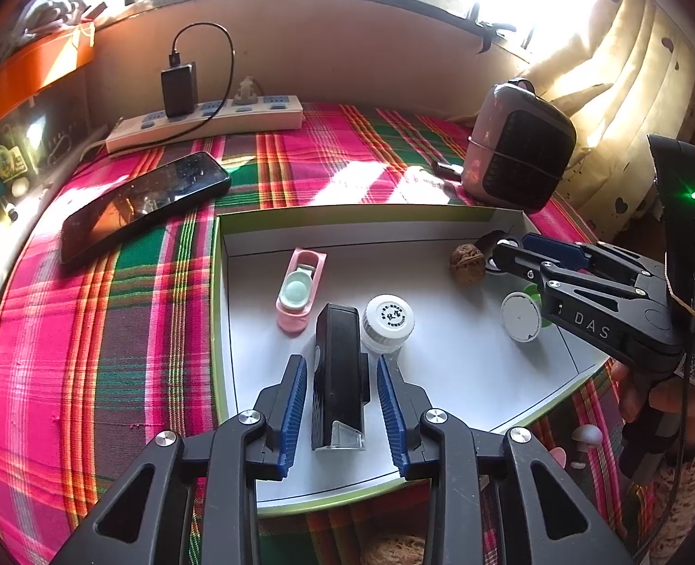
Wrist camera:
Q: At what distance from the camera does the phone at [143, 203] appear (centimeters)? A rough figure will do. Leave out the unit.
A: 18
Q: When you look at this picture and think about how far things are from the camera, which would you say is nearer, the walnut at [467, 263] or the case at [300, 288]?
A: case
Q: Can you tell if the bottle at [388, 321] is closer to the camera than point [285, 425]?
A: no
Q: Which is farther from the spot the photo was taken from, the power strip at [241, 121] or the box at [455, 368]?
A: power strip
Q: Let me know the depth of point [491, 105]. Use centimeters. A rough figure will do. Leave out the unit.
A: 20
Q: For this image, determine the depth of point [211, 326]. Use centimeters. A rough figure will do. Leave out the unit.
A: 10
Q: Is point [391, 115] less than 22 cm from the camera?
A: no
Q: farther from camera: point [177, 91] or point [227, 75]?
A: point [227, 75]
